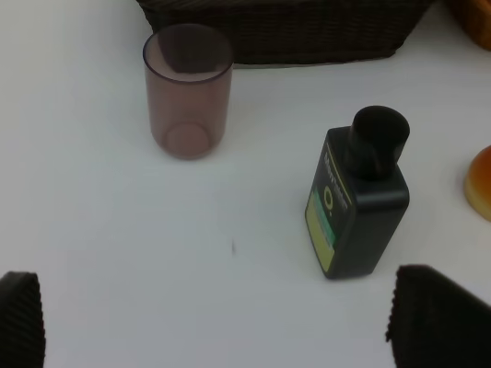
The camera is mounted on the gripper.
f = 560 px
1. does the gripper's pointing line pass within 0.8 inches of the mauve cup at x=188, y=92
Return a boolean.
false
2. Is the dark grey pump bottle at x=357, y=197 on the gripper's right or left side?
My answer: right.
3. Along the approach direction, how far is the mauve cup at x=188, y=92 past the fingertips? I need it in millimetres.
About 286 millimetres along the axis.
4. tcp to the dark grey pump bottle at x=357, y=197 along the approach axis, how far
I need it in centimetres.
Roughly 19.2 centimetres.
